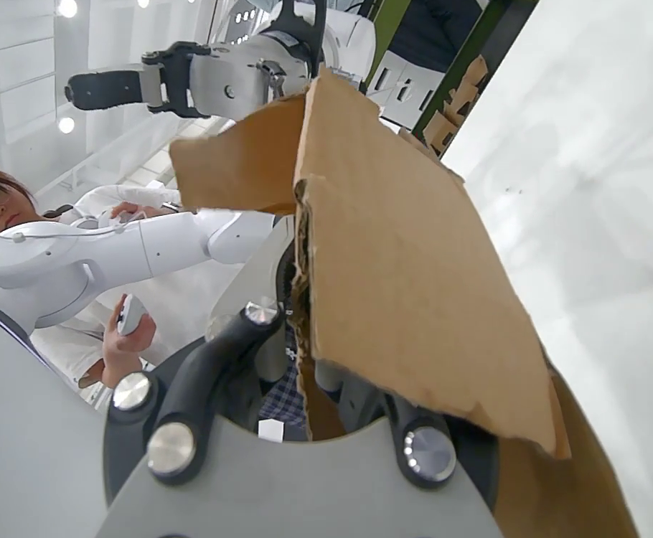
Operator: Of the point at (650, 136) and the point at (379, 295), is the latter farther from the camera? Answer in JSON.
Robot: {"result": false}
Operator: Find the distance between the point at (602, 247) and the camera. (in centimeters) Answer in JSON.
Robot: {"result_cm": 25.7}
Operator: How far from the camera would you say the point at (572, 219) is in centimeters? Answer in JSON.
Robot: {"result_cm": 28.9}
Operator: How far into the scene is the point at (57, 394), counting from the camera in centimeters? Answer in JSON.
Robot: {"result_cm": 35.8}
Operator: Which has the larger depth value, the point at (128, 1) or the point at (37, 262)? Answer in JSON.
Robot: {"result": "point at (128, 1)"}
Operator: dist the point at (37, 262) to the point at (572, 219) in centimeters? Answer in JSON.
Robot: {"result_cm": 59.7}
